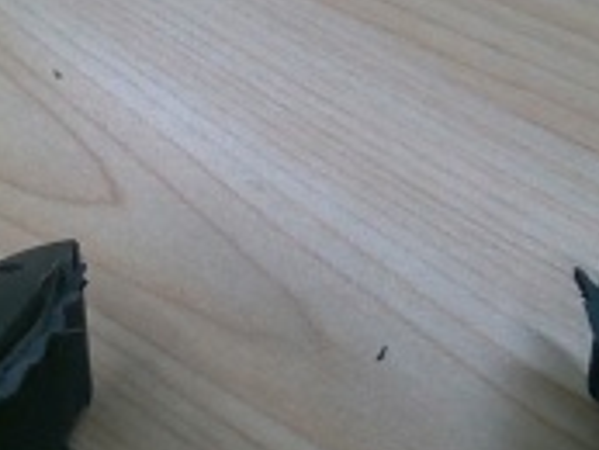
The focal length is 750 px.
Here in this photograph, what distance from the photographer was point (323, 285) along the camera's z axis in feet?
0.372

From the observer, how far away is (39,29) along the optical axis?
13.7 cm

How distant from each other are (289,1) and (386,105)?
0.098ft

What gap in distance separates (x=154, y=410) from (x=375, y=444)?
0.101ft

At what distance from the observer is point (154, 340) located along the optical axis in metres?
0.108

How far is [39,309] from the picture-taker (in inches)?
3.12

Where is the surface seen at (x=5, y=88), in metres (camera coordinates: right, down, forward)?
(-0.052, -0.024, 0.130)

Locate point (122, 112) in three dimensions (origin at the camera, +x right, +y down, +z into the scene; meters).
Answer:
(-0.030, -0.019, 0.129)

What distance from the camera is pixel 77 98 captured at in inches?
5.11

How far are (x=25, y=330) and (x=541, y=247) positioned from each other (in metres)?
0.078

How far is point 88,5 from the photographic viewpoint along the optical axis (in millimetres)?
141

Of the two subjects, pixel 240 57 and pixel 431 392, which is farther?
pixel 240 57

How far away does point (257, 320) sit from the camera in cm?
11.0

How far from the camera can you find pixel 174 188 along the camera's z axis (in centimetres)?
12.1

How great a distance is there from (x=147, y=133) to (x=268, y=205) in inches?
0.99

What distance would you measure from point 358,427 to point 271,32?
0.074 meters

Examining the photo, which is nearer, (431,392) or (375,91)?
(431,392)

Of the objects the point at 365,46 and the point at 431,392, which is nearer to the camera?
the point at 431,392

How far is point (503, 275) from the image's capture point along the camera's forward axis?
0.378ft

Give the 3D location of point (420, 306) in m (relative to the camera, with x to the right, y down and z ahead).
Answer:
(0.018, 0.012, 0.112)
